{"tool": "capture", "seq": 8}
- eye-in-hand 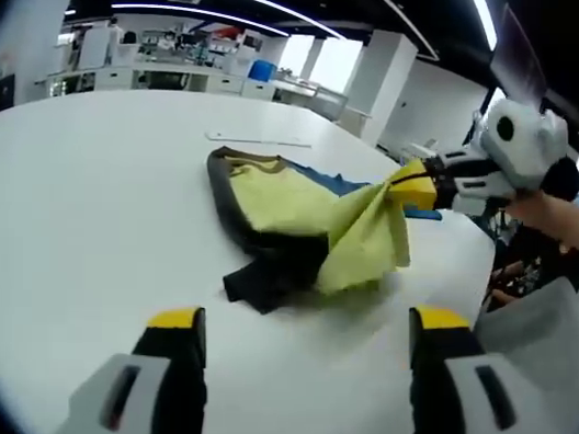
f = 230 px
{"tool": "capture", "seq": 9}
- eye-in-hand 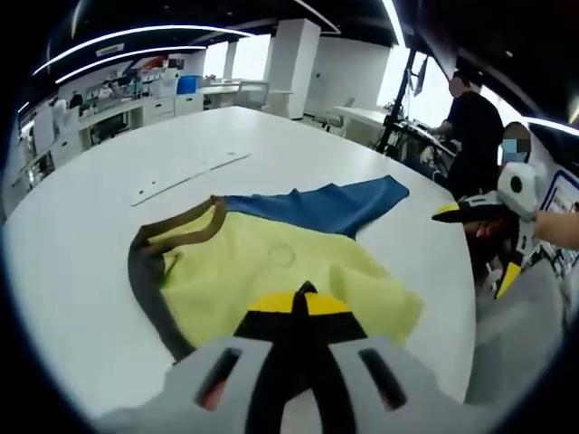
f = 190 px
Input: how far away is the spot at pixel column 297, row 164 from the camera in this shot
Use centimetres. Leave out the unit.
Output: 44.3
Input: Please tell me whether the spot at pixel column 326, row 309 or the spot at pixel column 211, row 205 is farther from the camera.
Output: spot at pixel column 211, row 205
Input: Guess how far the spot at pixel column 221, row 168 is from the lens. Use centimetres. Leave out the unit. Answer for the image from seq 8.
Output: 33.0
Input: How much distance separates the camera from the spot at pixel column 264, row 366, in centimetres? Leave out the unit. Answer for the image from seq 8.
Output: 15.3
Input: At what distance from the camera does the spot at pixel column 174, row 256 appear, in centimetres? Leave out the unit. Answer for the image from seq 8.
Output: 21.0
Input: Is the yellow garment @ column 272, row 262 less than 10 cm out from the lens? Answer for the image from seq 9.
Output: Nope.
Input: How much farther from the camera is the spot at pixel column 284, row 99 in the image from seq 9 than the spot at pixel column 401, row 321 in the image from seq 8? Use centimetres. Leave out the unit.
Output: 315.1
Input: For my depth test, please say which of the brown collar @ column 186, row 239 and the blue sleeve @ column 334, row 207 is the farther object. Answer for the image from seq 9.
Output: blue sleeve
